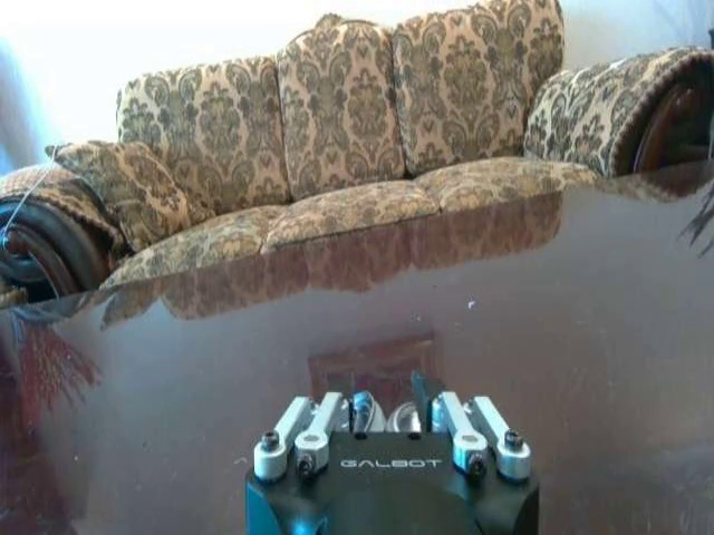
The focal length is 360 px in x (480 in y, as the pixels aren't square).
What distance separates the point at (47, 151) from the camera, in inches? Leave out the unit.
46
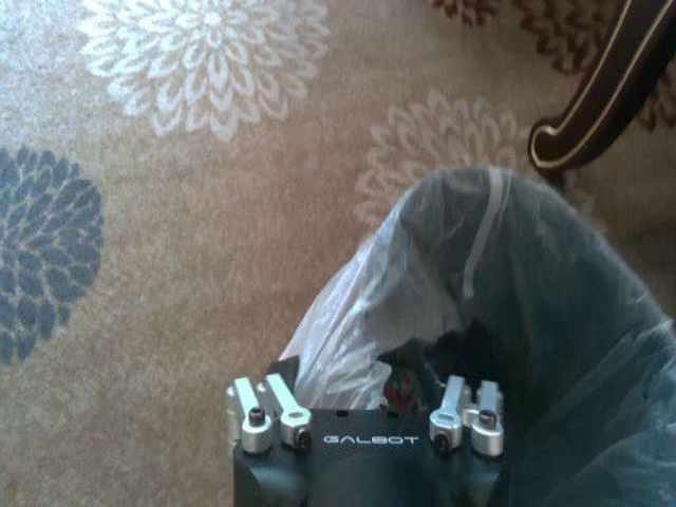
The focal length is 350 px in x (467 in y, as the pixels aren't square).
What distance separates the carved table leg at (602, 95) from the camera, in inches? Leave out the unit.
21
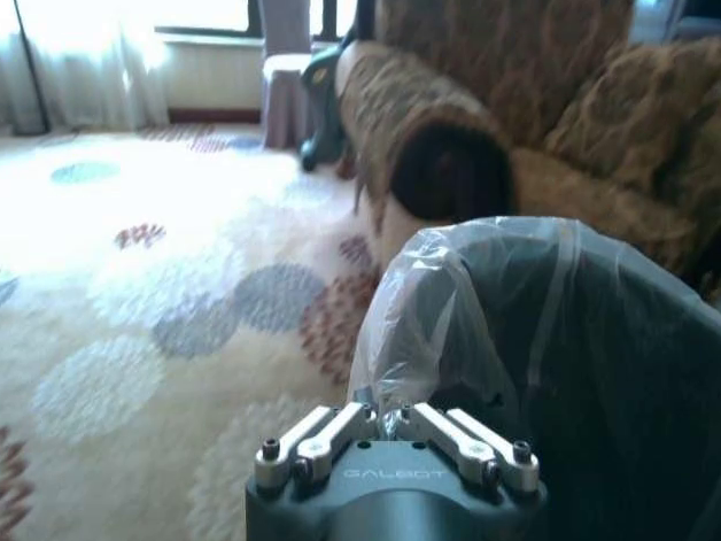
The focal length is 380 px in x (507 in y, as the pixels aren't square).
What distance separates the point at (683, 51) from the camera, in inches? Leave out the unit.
43
